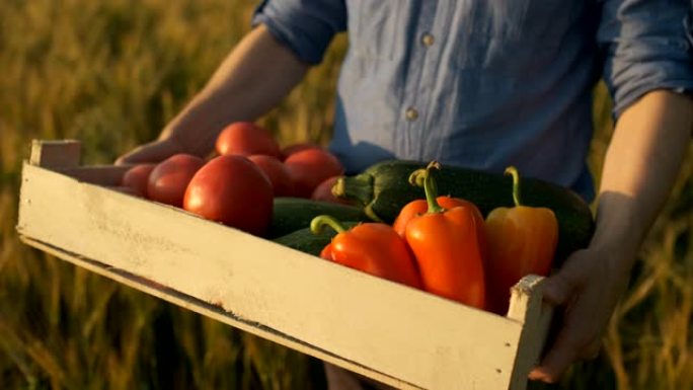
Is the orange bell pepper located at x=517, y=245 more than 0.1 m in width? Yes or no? No.
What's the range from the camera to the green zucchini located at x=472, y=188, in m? Approximately 1.49 m.
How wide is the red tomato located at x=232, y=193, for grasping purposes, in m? Approximately 0.08 m.
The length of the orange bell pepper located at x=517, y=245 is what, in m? Approximately 0.13 m.
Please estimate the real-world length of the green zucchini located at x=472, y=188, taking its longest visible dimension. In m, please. Approximately 0.25 m.
